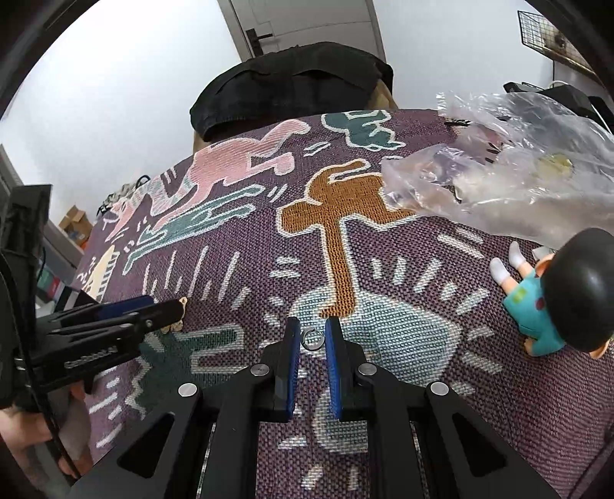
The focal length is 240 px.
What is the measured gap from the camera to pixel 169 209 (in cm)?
32.2

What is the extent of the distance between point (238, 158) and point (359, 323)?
0.307 m

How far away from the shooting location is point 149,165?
4.585ft

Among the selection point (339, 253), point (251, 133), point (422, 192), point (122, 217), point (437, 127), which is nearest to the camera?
point (422, 192)

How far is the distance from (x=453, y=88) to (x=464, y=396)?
3.524 ft

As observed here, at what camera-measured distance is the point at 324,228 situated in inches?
8.07

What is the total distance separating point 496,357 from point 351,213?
0.541ft

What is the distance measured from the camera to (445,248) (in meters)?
0.161

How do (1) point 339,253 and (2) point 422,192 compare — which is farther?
(1) point 339,253

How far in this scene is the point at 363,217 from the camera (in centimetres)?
19.9

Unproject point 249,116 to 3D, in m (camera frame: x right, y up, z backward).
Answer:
(-0.141, 0.338, -0.453)

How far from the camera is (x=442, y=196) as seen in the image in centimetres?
13.8

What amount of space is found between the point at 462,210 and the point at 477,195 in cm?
1.5

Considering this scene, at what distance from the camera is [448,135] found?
0.837 feet

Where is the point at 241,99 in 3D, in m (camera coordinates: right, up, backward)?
(-0.157, 0.375, -0.428)

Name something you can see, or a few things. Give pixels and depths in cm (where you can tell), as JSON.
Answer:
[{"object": "brooch", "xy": [174, 326]}, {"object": "crumpled clear plastic bag", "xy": [499, 180]}, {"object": "small silver ring", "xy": [312, 340]}, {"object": "cloth", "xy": [409, 339], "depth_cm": 13.1}]

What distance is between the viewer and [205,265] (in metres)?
0.217
